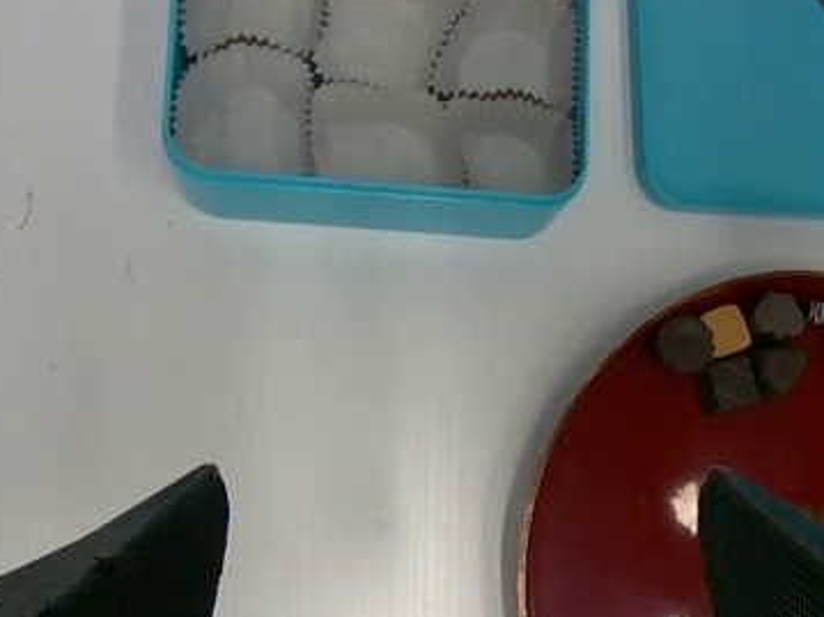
Panning which way, left or right, would be sensible if you want the red plate @ 613,592 centred in the shot?
Answer:
Right.
Imagine wiping the image blank with a sideways stroke beginning at the left border. Does the teal box @ 242,193 vanish ahead of the centre point?
Answer:
Yes.
Moving the teal box @ 242,193 away from the photo's centre by pushing: which side is the pusher on, right or left?
Answer:
Right.
